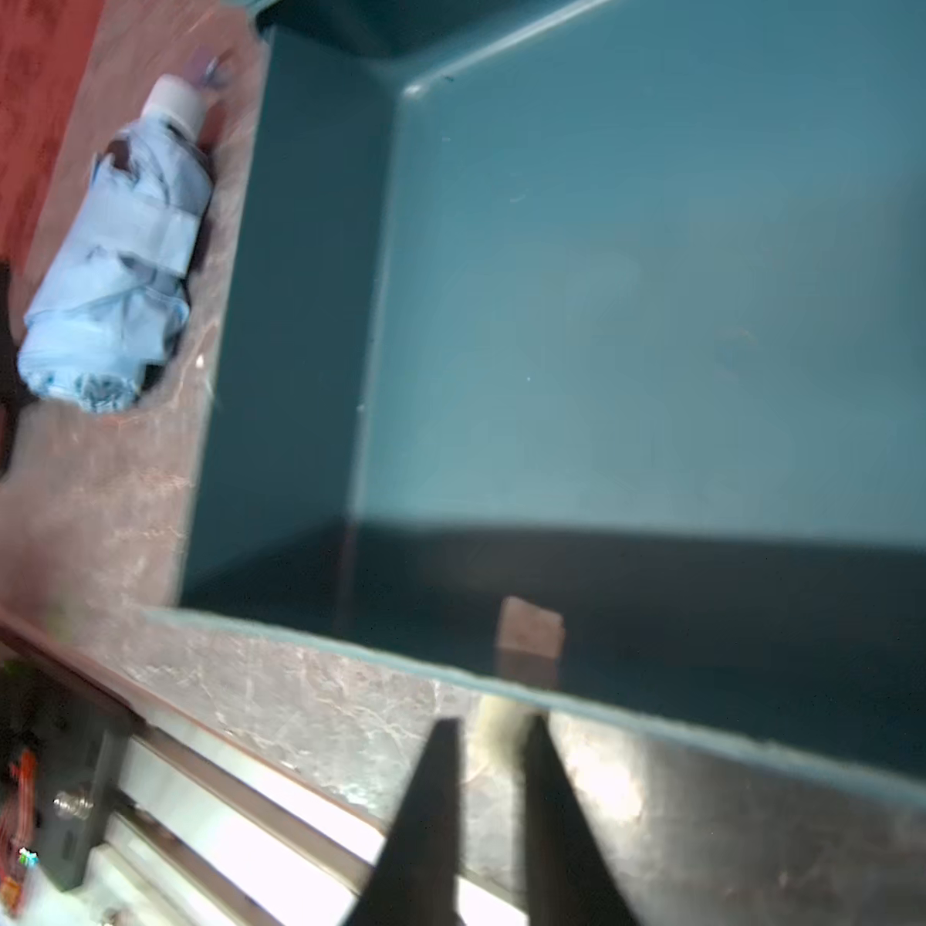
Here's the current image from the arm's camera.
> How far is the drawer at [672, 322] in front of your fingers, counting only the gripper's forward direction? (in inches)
about 3.1 inches
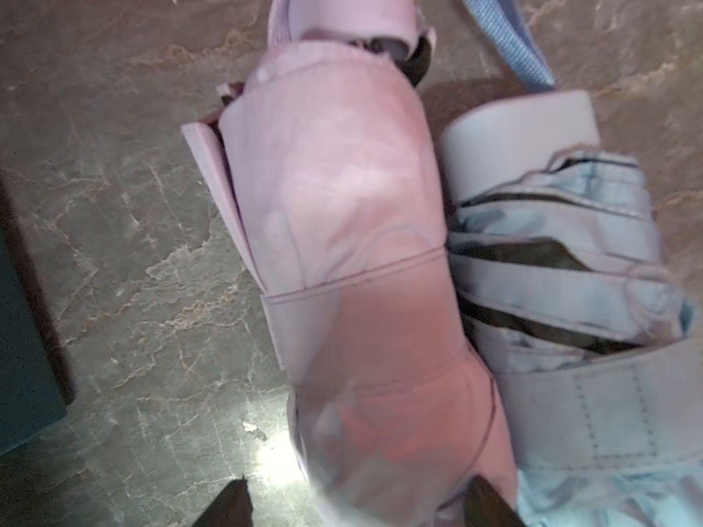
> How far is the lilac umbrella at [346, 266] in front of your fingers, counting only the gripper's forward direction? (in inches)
about 0.9 inches
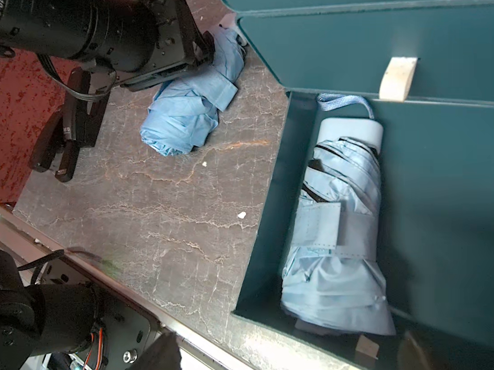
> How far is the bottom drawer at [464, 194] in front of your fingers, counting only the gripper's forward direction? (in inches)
about 5.7 inches
